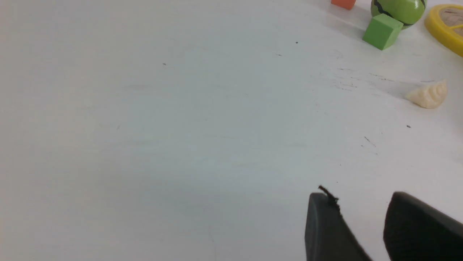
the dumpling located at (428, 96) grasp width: 2.7 cm
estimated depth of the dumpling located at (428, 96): 37.8 cm
